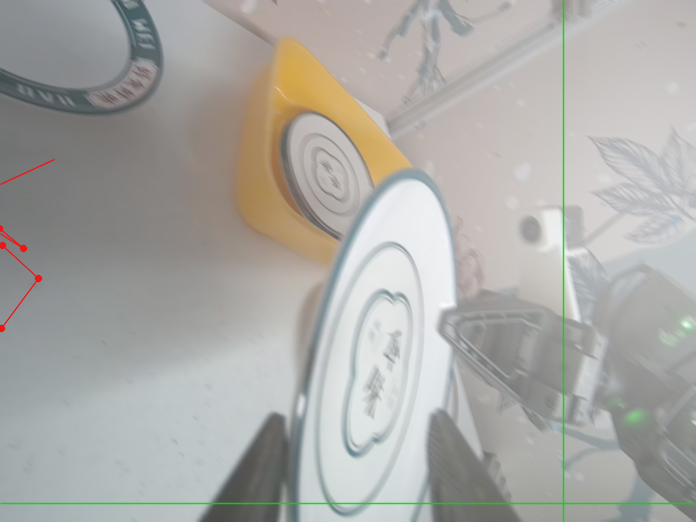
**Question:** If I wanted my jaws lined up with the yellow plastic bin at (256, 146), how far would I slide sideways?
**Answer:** left: 9.2 cm

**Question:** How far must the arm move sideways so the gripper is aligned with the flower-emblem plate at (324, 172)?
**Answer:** left: 3.9 cm

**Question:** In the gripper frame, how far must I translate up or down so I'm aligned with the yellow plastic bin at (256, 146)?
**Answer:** up: 0.9 cm

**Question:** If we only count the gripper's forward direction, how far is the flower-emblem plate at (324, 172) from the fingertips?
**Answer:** 40.4 cm

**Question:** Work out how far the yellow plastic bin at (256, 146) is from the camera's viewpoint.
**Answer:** 32.8 cm

